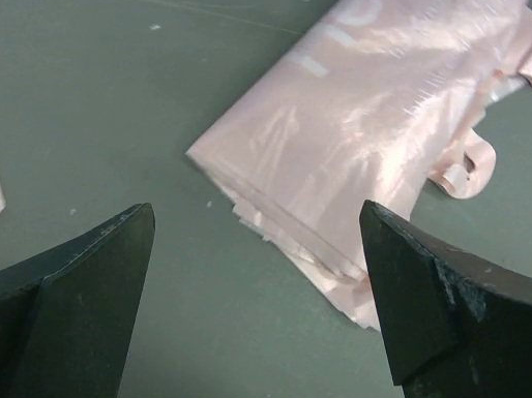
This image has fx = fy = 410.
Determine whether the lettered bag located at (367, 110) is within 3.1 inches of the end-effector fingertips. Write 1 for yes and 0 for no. 0
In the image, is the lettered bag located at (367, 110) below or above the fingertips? above
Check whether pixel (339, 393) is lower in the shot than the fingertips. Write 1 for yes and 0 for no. 1
